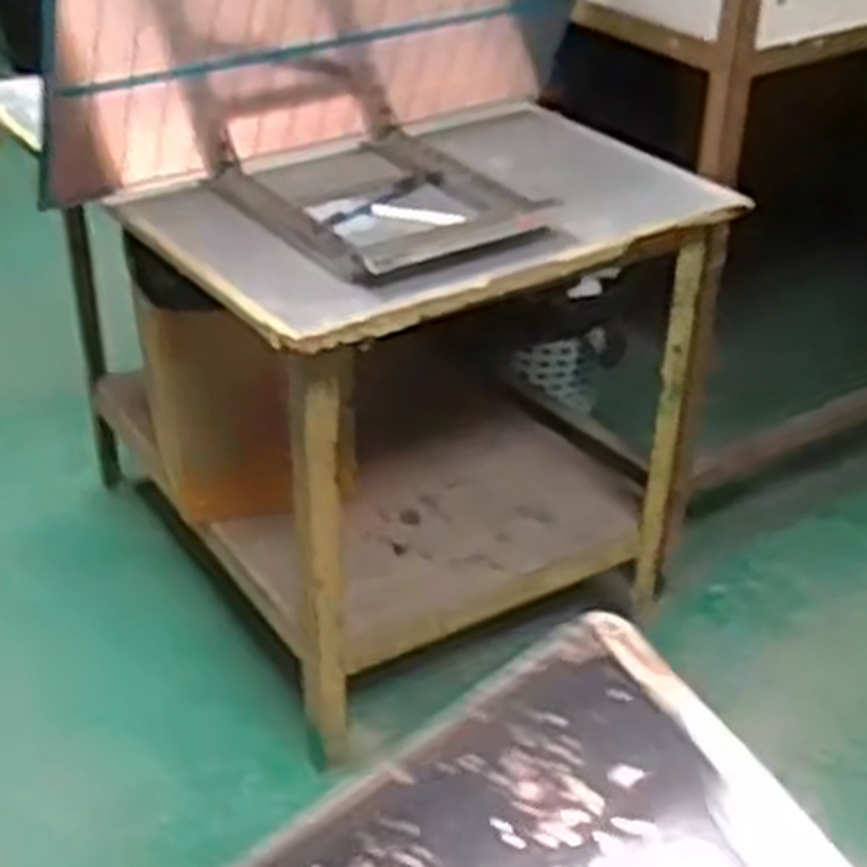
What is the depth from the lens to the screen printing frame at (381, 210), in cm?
113.8
